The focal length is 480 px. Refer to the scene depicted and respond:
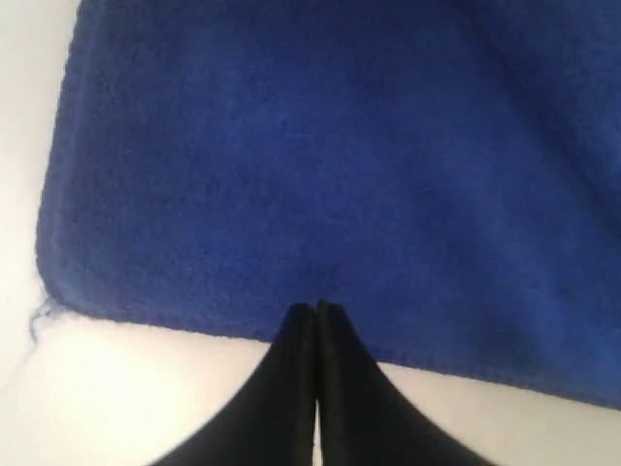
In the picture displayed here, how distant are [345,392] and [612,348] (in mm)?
138

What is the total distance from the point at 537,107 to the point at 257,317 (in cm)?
11.3

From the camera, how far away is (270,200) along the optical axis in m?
0.143

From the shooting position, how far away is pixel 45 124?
0.473 ft

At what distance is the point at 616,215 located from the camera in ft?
0.540

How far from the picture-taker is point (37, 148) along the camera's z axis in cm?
14.4

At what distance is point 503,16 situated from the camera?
5.87 inches

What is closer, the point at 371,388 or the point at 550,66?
the point at 371,388

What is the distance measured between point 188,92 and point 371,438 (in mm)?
107

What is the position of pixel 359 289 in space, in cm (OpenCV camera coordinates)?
(1.6, 2.5, 15.0)

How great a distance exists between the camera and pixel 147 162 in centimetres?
13.8

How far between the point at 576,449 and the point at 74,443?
0.576ft

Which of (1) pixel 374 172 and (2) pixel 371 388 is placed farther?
(1) pixel 374 172

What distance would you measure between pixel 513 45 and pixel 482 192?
0.047 metres

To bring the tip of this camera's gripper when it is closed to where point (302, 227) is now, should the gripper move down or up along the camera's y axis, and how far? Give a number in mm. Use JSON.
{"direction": "up", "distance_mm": 27}

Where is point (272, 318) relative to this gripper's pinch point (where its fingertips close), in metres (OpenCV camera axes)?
(-0.013, 0.001, 0.025)

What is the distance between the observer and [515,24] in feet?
0.489

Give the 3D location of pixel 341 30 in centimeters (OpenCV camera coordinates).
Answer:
(1.0, -5.5, 14.6)

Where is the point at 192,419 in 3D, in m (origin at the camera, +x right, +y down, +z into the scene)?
(-0.038, 0.068, 0.157)

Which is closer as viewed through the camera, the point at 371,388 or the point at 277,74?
the point at 371,388

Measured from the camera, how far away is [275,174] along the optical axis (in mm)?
143

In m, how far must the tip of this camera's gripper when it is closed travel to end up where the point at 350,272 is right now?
0.034

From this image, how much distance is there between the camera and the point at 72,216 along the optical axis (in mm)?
137

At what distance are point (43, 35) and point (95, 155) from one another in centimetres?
4.0

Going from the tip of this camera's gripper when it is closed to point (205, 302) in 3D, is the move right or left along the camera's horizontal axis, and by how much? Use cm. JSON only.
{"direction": "left", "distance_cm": 3.2}
